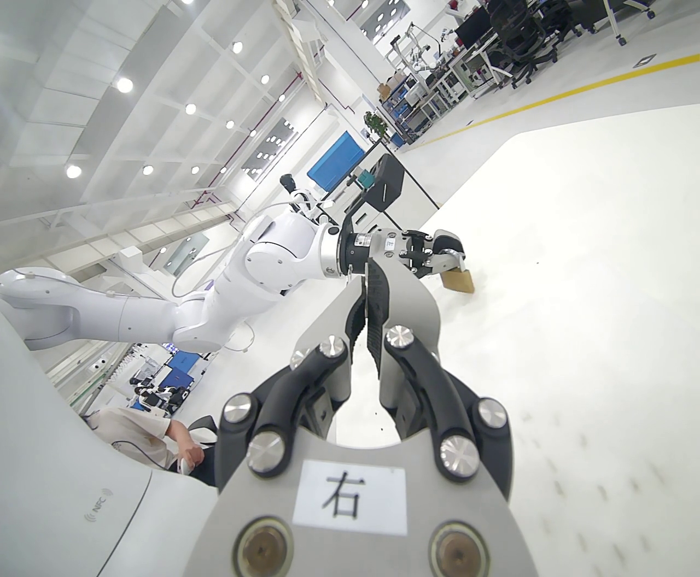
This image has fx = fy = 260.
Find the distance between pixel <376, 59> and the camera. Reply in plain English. In this image, the depth of pixel <376, 59> is roughly 4.76 meters.
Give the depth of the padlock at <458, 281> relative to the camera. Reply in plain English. The z-distance from the camera to the padlock at <458, 281> is 0.34 meters.
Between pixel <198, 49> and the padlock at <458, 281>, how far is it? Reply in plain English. The padlock at <458, 281> and pixel <198, 49> sit about 5.05 meters from each other.
